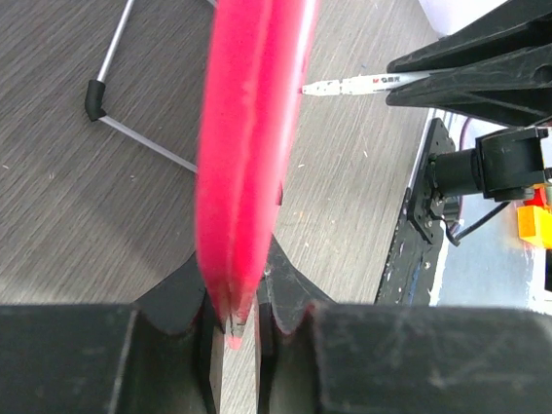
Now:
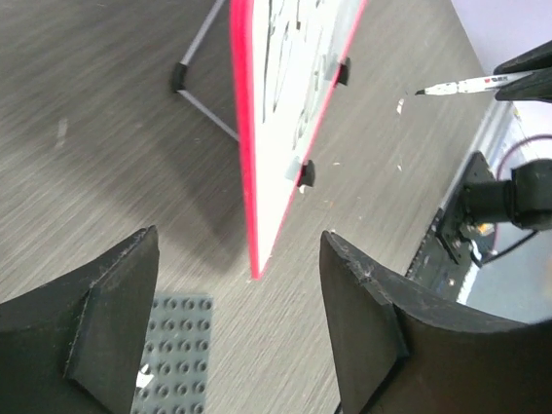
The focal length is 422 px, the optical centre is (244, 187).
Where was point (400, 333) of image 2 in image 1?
on the gripper
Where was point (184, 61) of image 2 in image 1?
[100, 77]
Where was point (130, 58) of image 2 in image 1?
[23, 84]
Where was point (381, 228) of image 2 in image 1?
[354, 226]
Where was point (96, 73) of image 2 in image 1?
out of view
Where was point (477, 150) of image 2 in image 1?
[436, 116]
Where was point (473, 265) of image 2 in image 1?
[446, 242]
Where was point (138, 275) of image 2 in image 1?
on the gripper
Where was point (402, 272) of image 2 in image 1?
[380, 268]
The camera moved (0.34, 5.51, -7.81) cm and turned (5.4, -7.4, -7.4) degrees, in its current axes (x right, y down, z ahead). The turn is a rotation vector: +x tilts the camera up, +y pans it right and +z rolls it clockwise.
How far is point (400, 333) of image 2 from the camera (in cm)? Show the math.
In image 1: it moves with the camera, so can't triangulate
Depth: about 7.2 cm
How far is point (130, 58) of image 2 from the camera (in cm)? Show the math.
In image 1: (23, 84)
Lens distortion: small
Without the rotation = (23, 84) rotated by (-5.4, 7.4, 7.4) degrees = (103, 108)
Shift in y = 108 - 58 = 50 px
Pixels from centre = 108 - 187 = -79 px
Depth = (focal length * move down - pixels from centre * move ahead) / shift = (422 * 5.51 - (-79) * (-7.81)) / 50 = (2325.22 - 616.99) / 50 = 1708.23 / 50 = 34.2 cm
